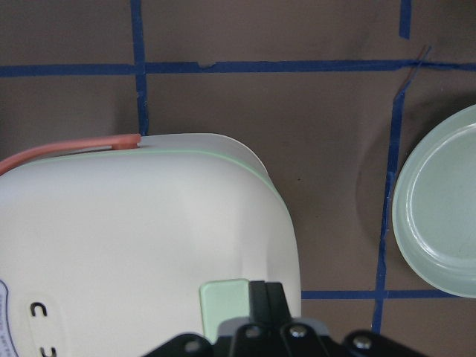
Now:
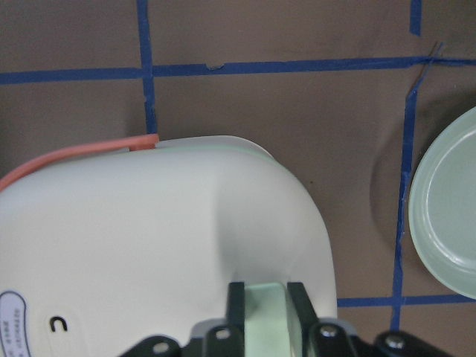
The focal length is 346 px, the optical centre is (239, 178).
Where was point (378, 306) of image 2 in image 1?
[362, 300]
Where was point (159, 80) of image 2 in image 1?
[152, 77]
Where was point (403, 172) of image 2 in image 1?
[389, 172]
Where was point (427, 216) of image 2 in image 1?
[410, 214]
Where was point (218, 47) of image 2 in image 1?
[210, 46]
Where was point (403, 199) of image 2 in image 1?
[388, 198]
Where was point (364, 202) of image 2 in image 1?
[349, 200]
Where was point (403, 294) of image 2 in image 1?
[386, 288]
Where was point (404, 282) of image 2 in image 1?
[386, 277]
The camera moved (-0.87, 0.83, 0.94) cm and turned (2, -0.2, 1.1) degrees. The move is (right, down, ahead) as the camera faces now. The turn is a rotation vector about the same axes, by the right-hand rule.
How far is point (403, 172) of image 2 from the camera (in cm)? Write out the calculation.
Match in image 1: (389, 172)
Lens distortion: small
Corrected for the turn = (389, 172) rotated by (-2, 0.2, -1.1) degrees = (390, 181)
Disparity in x = 390 - 403 = -13 px
Pixels from centre = 390 - 239 = 151 px
Depth = (focal length * move right - pixels from centre * move ahead) / disparity = (346 * (-0.87) - 151 * 0.94) / (-13) = (-301.02 - 141.94) / (-13) = -442.96 / (-13) = 34.1 cm
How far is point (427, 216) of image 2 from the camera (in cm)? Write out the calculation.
Match in image 1: (410, 214)
Lens distortion: small
Corrected for the turn = (410, 214) rotated by (-2, 0.2, -1.1) degrees = (413, 223)
Disparity in x = 413 - 427 = -14 px
Pixels from centre = 413 - 239 = 174 px
Depth = (focal length * move right - pixels from centre * move ahead) / disparity = (346 * (-0.87) - 174 * 0.94) / (-14) = (-301.02 - 163.56) / (-14) = -464.58 / (-14) = 33.2 cm
